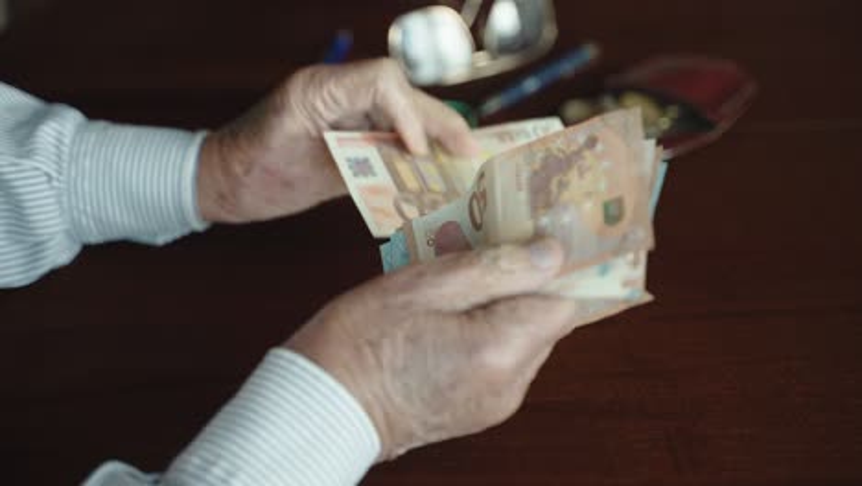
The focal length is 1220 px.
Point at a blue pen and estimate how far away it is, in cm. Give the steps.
Location: (540, 80)
Endpoints: (479, 113), (597, 46)
Apparent span = √((597 − 479)² + (113 − 46)²) = 136 px
True span ≈ 8.5 cm
Depth = focal length × true span / apparent span = 1220 × 8.5 / 136 = 76.2 cm
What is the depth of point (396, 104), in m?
0.641
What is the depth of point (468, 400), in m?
0.499
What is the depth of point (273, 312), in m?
0.616
